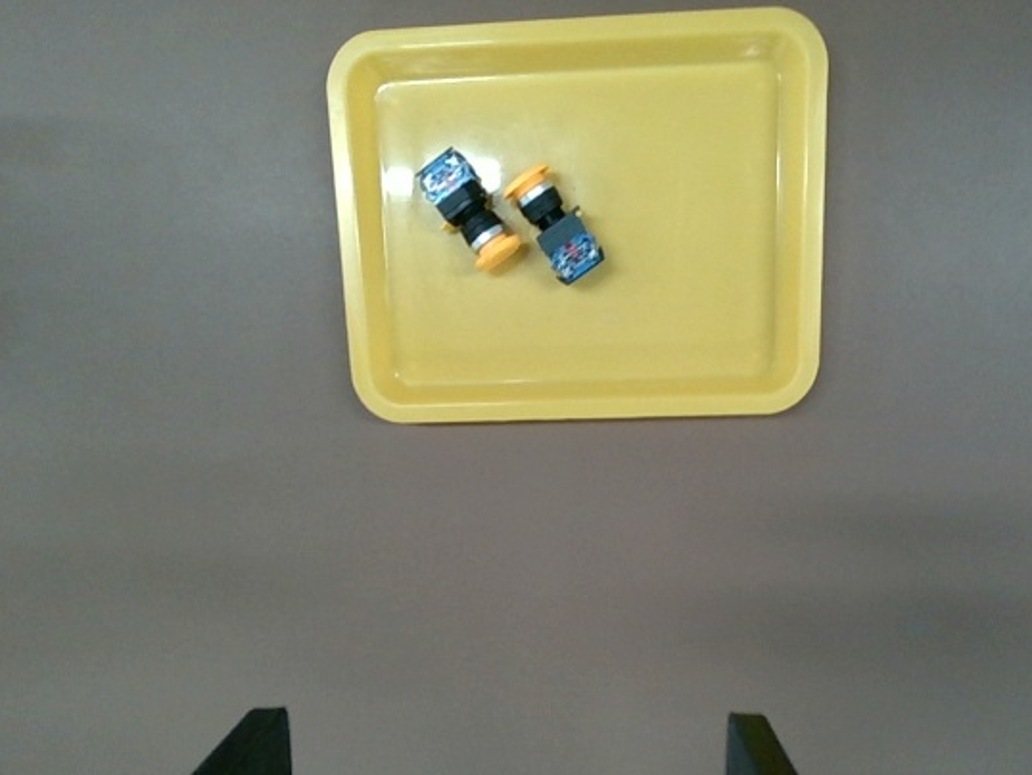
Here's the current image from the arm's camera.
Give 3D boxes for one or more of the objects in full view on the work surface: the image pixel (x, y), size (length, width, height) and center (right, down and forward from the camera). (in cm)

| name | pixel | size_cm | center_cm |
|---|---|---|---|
| yellow tray | [691, 144] | [33.2, 26.5, 2.7] | [4.4, -11.1, 53.2] |

